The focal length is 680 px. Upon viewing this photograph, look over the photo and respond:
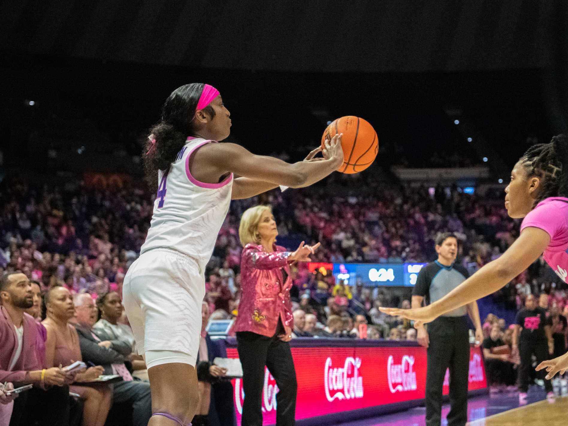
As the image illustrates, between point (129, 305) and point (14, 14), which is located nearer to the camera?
point (129, 305)

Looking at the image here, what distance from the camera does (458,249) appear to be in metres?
21.3

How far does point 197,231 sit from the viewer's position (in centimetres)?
301

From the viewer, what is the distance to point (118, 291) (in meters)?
12.1

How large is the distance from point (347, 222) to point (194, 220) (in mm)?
21170

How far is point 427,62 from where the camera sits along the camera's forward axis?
76.8 ft

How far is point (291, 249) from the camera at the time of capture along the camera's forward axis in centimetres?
2231

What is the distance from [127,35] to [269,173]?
68.1 feet

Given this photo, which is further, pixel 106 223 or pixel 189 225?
pixel 106 223

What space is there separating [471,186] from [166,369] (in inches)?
1069

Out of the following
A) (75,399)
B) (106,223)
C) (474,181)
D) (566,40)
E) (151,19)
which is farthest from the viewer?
(474,181)

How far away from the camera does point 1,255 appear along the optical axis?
1477 cm

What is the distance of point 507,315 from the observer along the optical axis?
19.6 metres

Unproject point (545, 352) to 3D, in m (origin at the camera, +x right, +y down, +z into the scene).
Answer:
(5.14, 2.75, 13.14)

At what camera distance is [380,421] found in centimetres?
833

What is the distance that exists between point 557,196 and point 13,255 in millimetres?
12272

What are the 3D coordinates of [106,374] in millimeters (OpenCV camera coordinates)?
(-1618, 1474, 6198)

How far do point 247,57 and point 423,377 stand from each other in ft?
50.0

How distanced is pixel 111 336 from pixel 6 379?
1.33m

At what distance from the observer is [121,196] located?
70.8 ft

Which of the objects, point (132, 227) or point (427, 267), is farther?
point (132, 227)

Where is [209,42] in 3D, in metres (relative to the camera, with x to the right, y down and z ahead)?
(-2.53, -5.81, 23.09)

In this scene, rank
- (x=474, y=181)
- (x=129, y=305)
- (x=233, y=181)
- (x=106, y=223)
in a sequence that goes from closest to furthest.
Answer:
1. (x=129, y=305)
2. (x=233, y=181)
3. (x=106, y=223)
4. (x=474, y=181)
